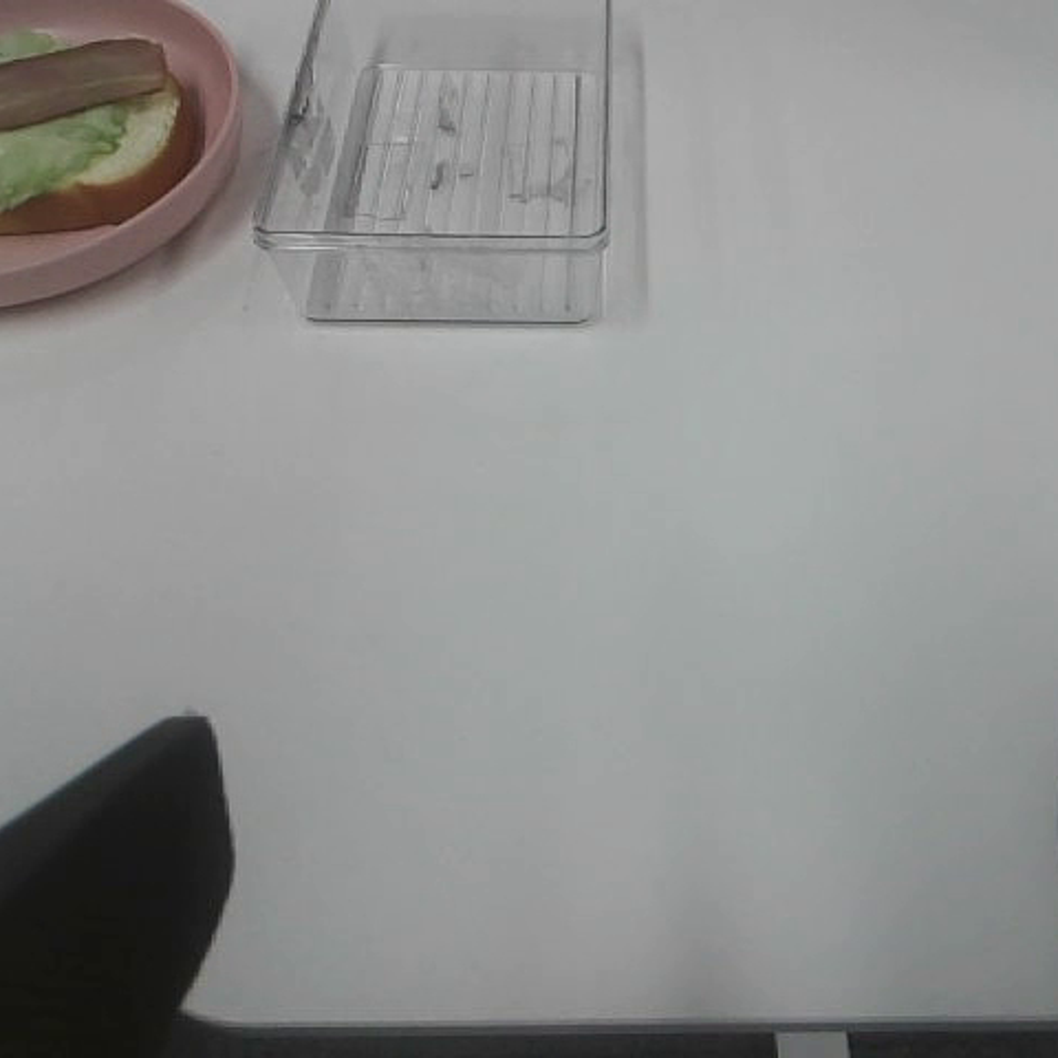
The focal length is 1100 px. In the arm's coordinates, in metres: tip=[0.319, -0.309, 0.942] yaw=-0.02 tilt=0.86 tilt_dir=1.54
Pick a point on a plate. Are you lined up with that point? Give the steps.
Plate: pixel (1, 270)
Going straight down, the gripper lands at: (599, 969)
Offset right in the image ≈ -0.230 m
Offset up in the image ≈ 0.246 m
Image right, in the arm's axes = (cos(yaw), sin(yaw)) = (cos(-0.02), sin(-0.02)) = (1.000, -0.020)
Image up, in the arm's axes = (-sin(yaw), cos(yaw)) = (0.020, 1.000)
Move = offset right * image right + offset up * image up = -0.230 * (1.000, -0.020) + 0.246 * (0.020, 1.000) = (-0.225, 0.251) m
Target = tip + move = (0.319, -0.309) + (-0.225, 0.251) = (0.094, -0.058) m
Length of the move = sqrt((-0.225)^2 + 0.251^2) = 0.337 m
Lined up (within 0.02 m)? 0.337 >= 0.02, so no
